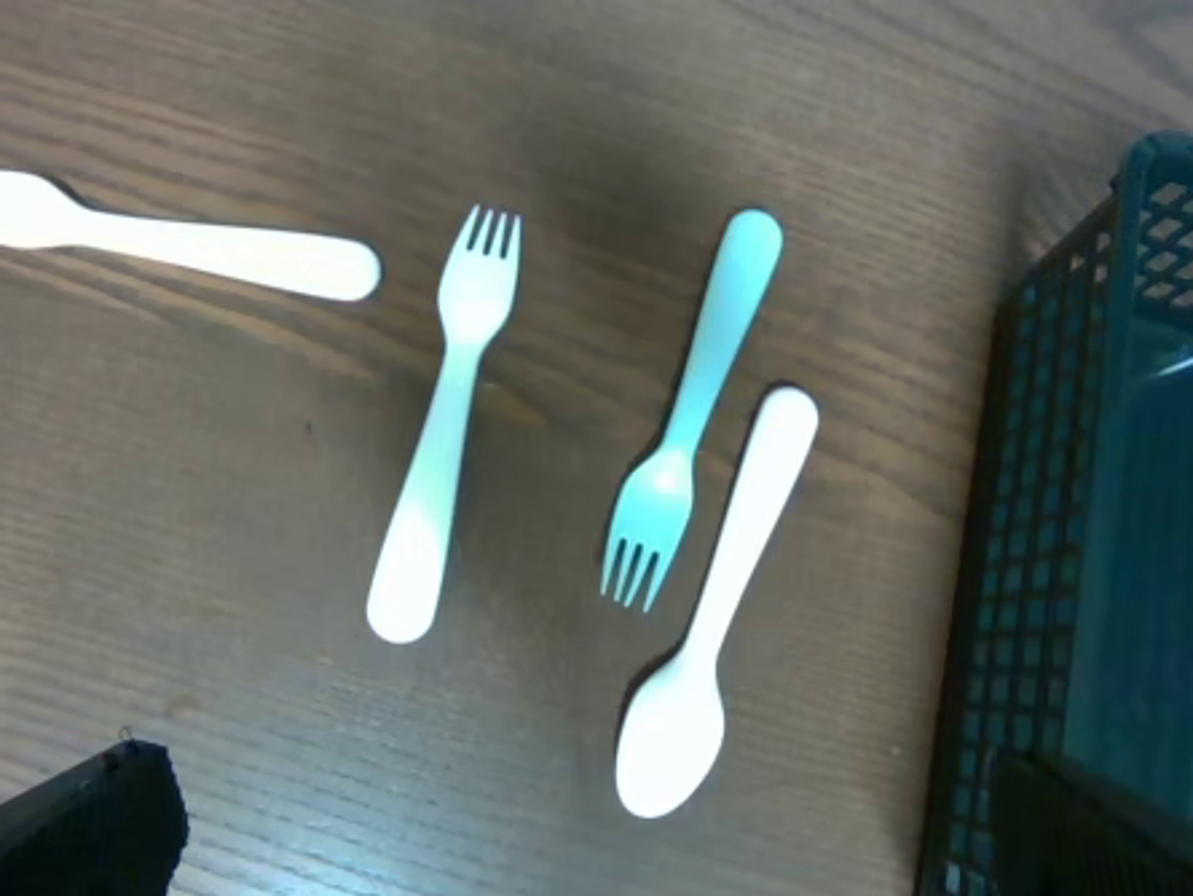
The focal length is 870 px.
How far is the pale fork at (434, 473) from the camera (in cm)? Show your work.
True span ≈ 16.0 cm
Endpoints: (396, 643), (495, 212)
Apparent span = √((495 − 396)² + (643 − 212)²) = 442 px
Depth = focal length × true span / apparent span = 870 × 16.0 / 442 = 31.5 cm
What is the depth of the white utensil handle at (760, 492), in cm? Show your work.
True span ≈ 10.5 cm
Endpoints: (700, 660), (798, 390)
Apparent span = √((798 − 700)² + (660 − 390)²) = 287 px
Depth = focal length × true span / apparent span = 870 × 10.5 / 287 = 31.8 cm
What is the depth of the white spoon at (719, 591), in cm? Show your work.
True span ≈ 15.9 cm
Endpoints: (645, 815), (787, 388)
Apparent span = √((787 − 645)² + (815 − 388)²) = 450 px
Depth = focal length × true span / apparent span = 870 × 15.9 / 450 = 30.7 cm
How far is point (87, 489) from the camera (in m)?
0.288
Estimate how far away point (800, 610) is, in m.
0.313
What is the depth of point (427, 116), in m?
0.329
